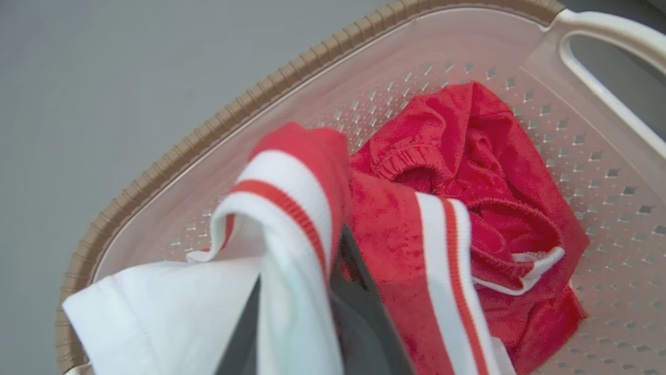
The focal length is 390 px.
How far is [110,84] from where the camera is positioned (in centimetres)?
40.4

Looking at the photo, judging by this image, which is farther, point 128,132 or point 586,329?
point 128,132

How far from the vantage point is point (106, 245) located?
18.3cm

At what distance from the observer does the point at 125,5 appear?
433 millimetres

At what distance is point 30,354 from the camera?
0.328m

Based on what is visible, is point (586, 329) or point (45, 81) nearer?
point (586, 329)

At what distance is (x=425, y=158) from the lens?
0.247 metres

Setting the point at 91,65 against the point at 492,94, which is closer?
the point at 492,94

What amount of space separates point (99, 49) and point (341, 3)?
268 mm

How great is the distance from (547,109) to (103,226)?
0.253 meters

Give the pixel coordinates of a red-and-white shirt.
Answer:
[287, 199]

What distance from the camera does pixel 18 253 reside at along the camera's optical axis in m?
0.357

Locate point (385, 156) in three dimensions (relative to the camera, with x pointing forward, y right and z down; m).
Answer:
(0.253, 0.034, -0.019)

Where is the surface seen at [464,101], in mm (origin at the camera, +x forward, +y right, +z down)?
(262, 84, -55)

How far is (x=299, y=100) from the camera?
211 millimetres

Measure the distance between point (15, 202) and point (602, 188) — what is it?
505 mm

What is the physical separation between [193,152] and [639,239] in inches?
10.10

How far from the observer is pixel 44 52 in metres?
0.426

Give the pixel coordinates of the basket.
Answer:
(356, 30)
